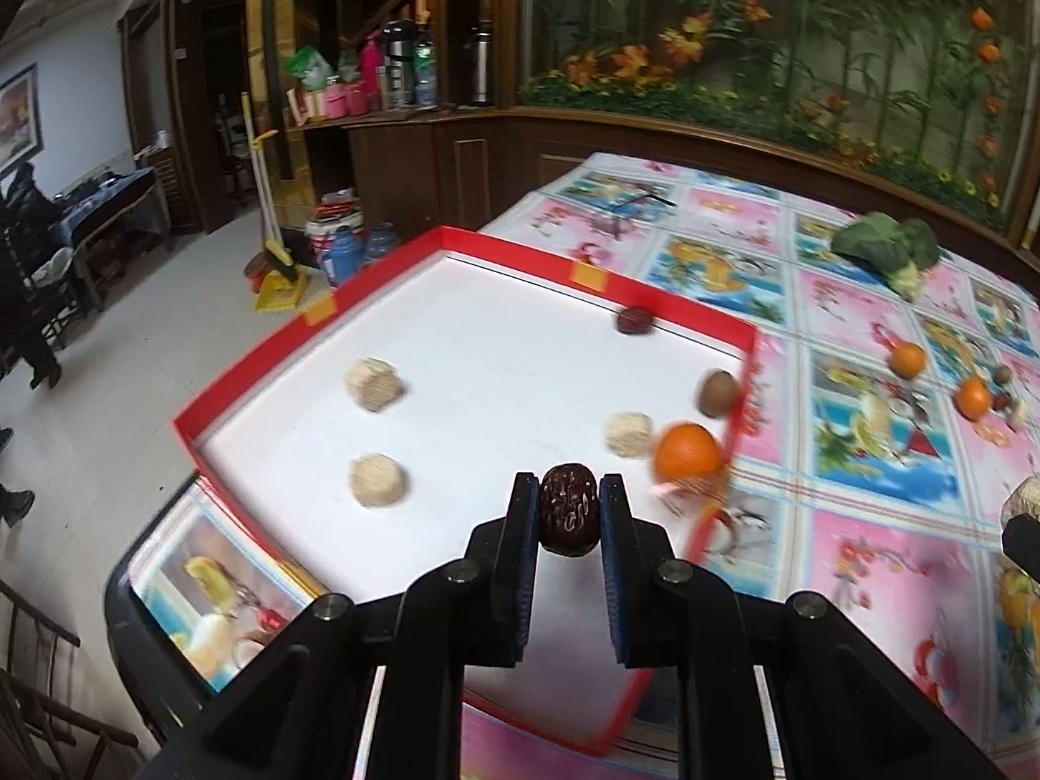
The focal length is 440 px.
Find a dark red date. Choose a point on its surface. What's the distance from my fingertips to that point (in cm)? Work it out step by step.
Where the fingertips would meet: at (566, 486), depth ≈ 13.1 cm
Dark red date: at (568, 509), depth ≈ 10.7 cm
Forward = object depth - fingertip depth = 10.7 - 13.1 = -2.4 cm
Right of the fingertips ≈ 0.0 cm
Down from the fingertips ≈ 0.0 cm
Distance = sqrt(forward^2 + right^2 + down^2) = sqrt((-2.4)^2 + 0.0^2 + 0.0^2) = 2.4 cm
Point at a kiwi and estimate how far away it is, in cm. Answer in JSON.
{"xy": [718, 391], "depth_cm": 23.6}
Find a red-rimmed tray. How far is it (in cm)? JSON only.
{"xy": [501, 245], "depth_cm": 33.3}
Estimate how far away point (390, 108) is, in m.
1.38
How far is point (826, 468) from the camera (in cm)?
22.2
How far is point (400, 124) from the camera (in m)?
1.26
